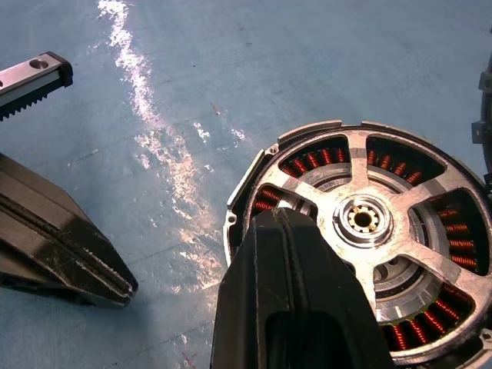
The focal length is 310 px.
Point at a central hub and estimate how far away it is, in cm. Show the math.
Pixel: (363, 221)
Edge pixels: (334, 221), (391, 221)
Apparent size = 391 - 334 = 57 px
Real size ≈ 2.0 cm
Depth = focal length × real size / apparent size = 310 × 2.0 / 57 = 10.9 cm
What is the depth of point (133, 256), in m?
0.137
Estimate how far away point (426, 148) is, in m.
0.119
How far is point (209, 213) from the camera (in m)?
0.148
